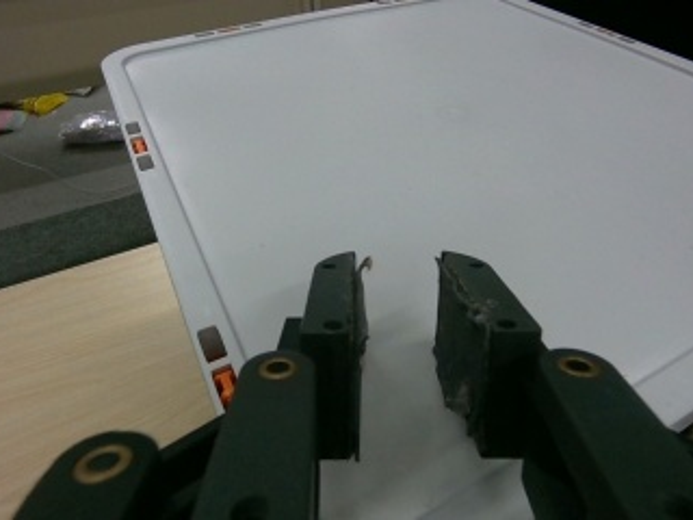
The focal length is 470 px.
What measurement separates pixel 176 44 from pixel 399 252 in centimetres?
18.6

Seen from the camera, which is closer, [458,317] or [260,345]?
[458,317]

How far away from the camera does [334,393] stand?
74 mm

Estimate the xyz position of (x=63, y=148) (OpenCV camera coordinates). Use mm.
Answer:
(-998, -395, 1685)

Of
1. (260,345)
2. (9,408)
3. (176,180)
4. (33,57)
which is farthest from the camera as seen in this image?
(33,57)

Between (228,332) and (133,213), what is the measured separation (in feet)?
4.774

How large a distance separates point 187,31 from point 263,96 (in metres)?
1.305

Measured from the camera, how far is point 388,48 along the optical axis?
0.235m

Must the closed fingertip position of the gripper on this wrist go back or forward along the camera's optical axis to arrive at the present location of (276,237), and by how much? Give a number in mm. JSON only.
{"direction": "forward", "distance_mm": 26}

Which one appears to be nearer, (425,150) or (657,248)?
(657,248)

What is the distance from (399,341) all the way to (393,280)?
0.019 m

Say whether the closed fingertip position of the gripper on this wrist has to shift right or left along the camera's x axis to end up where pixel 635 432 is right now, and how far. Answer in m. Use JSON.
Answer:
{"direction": "right", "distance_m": 0.022}

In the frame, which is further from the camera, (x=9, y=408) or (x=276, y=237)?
(x=9, y=408)

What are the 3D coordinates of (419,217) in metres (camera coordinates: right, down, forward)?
(0.022, -0.013, 0.140)

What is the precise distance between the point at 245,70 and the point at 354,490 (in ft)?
0.642

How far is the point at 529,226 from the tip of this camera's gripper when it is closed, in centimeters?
5.3

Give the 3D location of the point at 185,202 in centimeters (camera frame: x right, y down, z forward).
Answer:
(-5.1, -1.8, 15.0)

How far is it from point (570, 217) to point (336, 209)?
72 mm

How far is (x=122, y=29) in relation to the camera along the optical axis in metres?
1.241

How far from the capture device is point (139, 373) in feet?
0.979

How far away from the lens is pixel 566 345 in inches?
3.59

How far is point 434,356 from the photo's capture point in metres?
0.094

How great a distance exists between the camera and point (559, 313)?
97 millimetres

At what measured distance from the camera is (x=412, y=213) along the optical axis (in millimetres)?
144

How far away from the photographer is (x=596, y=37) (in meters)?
0.239

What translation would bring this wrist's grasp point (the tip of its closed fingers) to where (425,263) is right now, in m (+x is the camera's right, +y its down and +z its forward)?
(0.007, -0.007, 0.004)

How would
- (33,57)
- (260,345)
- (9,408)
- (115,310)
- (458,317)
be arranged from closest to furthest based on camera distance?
1. (458,317)
2. (260,345)
3. (9,408)
4. (115,310)
5. (33,57)
